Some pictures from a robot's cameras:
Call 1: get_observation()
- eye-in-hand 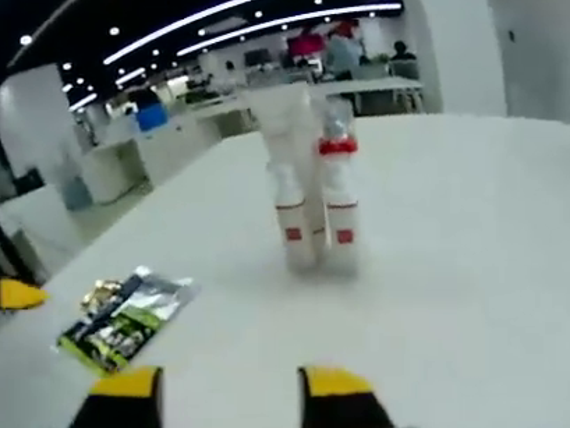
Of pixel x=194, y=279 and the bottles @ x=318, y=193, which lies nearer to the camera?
It's the bottles @ x=318, y=193.
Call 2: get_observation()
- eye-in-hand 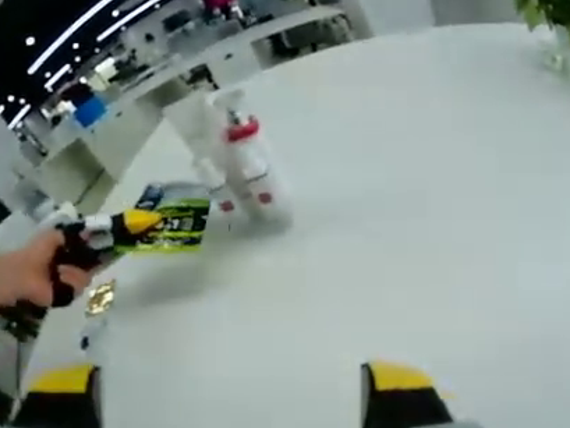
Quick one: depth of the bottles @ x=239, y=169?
Its depth is about 0.3 meters.
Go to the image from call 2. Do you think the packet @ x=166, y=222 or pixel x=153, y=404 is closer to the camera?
It looks like pixel x=153, y=404 is nearer.
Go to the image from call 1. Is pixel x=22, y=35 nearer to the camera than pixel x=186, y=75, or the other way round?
Closer: pixel x=22, y=35
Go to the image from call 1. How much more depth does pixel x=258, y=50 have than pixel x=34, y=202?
Just about 3.8 meters.
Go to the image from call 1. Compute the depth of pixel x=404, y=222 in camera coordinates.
Close to 0.4 meters.
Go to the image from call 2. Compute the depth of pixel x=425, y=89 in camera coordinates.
Looks like 0.5 meters.
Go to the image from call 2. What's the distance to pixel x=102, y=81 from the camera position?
Somewhere near 4.1 meters.
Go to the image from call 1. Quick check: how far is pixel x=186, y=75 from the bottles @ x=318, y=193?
Roughly 6.0 meters in a straight line.
